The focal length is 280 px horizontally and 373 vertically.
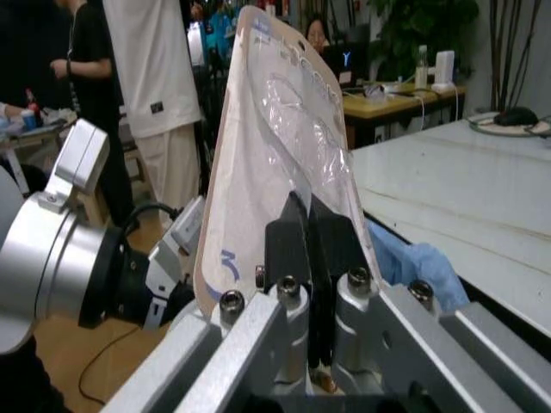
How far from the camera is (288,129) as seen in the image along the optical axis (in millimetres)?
177

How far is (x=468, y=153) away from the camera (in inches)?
28.59

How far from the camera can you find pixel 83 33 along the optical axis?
1857mm

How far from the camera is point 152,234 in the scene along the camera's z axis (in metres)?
2.391

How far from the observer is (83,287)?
20.6 cm

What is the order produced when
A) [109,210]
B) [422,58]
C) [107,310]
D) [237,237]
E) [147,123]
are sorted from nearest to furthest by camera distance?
[237,237], [107,310], [147,123], [422,58], [109,210]

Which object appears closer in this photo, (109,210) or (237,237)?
(237,237)

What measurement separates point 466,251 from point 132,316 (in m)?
0.445

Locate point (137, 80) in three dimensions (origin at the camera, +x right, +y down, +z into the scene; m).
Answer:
(-0.567, -0.398, 1.144)

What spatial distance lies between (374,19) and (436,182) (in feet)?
9.513

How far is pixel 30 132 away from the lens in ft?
5.959

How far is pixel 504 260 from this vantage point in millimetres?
391

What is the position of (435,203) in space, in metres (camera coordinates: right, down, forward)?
(0.313, -0.008, 0.543)

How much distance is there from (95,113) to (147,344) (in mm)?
1338

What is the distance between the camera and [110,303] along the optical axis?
0.718ft

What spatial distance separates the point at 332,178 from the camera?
0.575ft

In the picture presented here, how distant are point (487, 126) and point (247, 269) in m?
1.053

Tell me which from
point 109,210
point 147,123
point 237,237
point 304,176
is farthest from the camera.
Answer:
point 109,210

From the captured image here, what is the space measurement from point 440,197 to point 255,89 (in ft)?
1.684

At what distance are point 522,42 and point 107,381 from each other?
11.082ft

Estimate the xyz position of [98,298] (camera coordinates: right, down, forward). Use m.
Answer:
(-0.134, 0.051, 0.210)

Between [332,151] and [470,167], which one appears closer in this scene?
[332,151]

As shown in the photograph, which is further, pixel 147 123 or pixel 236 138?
pixel 147 123
